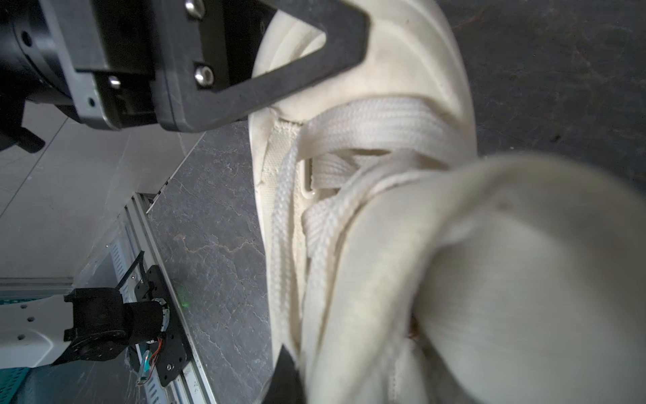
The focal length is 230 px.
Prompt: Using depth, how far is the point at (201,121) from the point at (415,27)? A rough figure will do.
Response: 9 cm.

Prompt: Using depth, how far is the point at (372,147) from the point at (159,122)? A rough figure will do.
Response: 9 cm.

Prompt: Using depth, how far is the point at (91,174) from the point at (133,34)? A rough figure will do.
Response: 60 cm.

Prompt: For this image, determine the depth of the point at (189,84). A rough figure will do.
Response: 9 cm.

